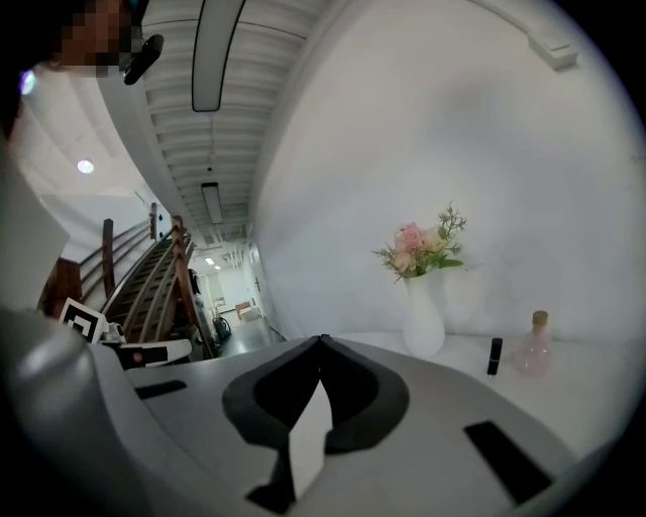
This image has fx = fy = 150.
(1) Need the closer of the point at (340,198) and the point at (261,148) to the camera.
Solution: the point at (340,198)
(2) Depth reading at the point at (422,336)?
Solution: ~296mm
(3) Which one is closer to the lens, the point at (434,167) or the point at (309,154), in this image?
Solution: the point at (434,167)
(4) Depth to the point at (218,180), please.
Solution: ~1748mm
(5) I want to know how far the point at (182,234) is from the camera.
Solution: ~1904mm
